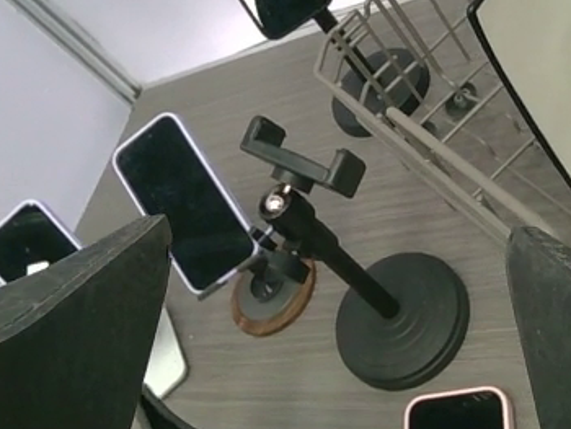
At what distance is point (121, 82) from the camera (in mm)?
1049

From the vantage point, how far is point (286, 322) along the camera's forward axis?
57.4cm

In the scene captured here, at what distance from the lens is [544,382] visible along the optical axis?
121mm

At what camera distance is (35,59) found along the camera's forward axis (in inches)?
37.57

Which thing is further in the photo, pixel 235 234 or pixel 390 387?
pixel 235 234

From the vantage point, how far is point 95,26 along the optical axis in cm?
98.4

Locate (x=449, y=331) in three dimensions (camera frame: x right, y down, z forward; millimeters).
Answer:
(119, 85, 460)

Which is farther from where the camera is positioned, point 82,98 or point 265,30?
point 82,98

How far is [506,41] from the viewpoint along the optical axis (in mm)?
281

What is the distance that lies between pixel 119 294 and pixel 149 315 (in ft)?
0.064

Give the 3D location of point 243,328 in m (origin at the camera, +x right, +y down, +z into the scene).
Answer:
(-0.037, 0.103, 0.598)

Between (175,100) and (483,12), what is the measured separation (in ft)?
2.350

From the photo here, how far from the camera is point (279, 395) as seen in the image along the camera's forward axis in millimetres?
542

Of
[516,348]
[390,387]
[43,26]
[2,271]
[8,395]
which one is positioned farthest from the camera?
[43,26]

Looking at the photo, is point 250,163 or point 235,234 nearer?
point 235,234

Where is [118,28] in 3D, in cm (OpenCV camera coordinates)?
(-25.2, -28.3, 97.5)

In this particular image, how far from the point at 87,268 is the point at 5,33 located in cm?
92.2

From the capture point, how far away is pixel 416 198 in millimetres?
566

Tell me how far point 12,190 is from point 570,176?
0.780 meters

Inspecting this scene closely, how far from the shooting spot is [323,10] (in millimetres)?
550

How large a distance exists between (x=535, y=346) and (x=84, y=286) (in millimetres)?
85

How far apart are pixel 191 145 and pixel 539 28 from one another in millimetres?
331

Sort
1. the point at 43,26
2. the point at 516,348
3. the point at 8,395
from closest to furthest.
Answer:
1. the point at 8,395
2. the point at 516,348
3. the point at 43,26
